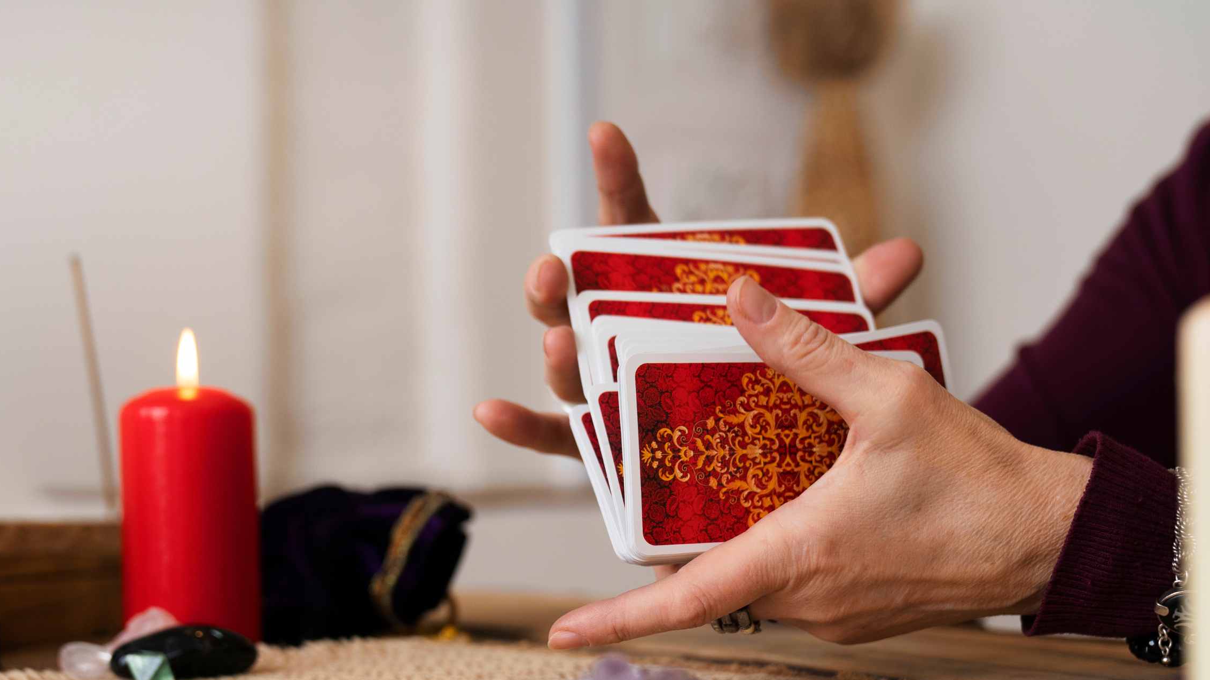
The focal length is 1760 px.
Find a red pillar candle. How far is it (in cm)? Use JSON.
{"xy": [192, 503], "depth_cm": 81.7}
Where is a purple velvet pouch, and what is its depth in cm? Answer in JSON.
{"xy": [356, 560], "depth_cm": 91.7}
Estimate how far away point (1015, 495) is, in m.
0.725
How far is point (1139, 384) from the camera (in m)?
1.138
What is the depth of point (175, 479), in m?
0.815
